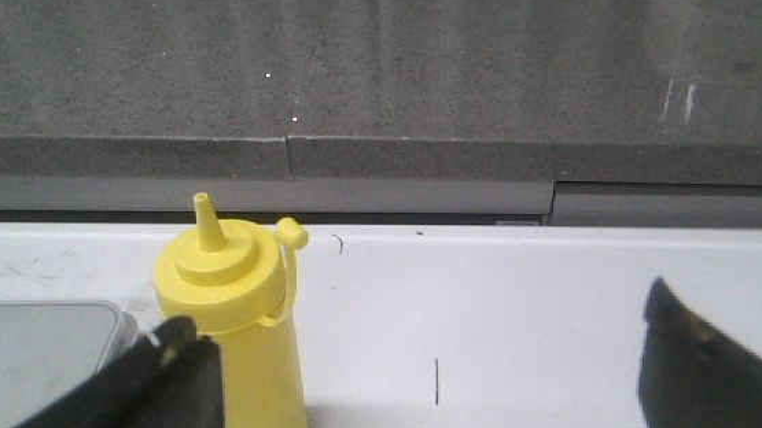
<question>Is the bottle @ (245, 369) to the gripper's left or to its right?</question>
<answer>left</answer>
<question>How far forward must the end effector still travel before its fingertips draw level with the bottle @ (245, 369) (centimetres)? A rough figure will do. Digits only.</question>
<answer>17</answer>
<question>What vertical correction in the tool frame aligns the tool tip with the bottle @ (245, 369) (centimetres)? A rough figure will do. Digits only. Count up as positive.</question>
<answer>-13</answer>
